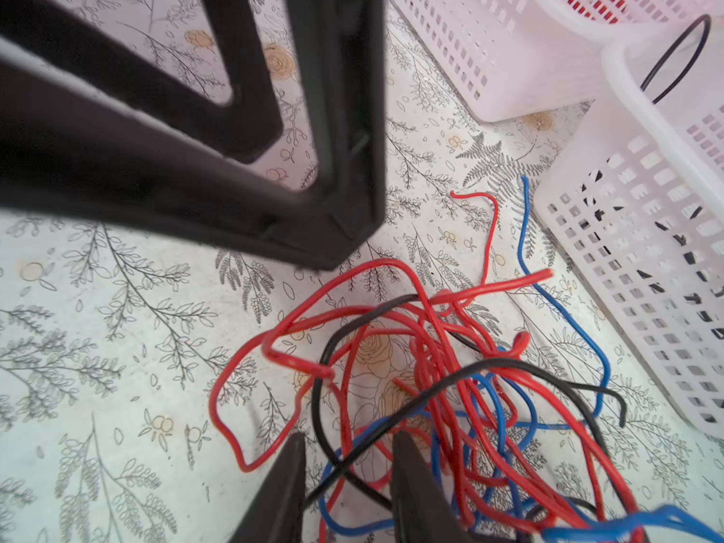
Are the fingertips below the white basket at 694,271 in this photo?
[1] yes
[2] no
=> [1]
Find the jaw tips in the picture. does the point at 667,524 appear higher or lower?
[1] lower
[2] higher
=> [1]
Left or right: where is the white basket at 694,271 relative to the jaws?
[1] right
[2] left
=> [1]
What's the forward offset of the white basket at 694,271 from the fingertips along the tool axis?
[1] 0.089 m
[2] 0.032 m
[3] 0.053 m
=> [1]
